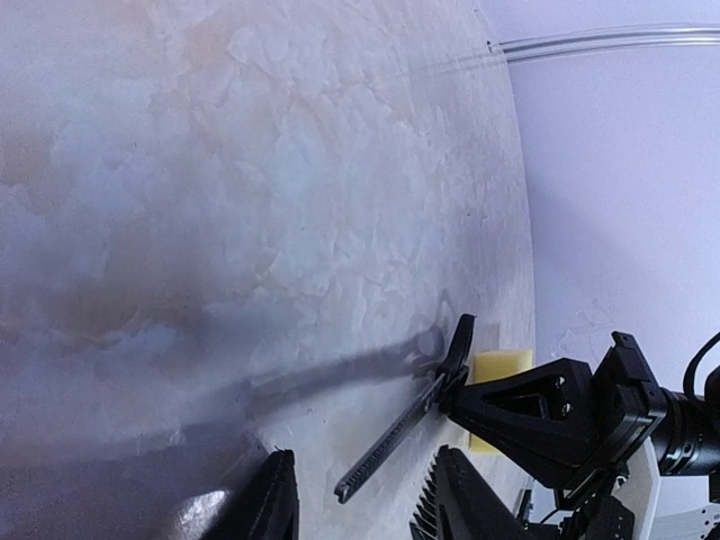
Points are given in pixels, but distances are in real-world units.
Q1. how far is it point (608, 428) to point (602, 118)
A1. It comes to 0.579 metres.

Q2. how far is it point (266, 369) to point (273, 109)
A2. ~0.069 metres

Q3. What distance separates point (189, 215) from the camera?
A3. Point (189, 215) sits about 0.078 metres away.

